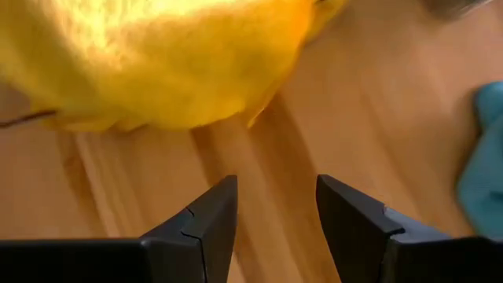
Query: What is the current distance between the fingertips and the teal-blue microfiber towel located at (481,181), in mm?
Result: About 199 millimeters.
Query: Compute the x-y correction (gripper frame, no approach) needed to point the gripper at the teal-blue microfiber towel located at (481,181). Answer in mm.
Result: Right 173 millimeters, then down 47 millimeters.
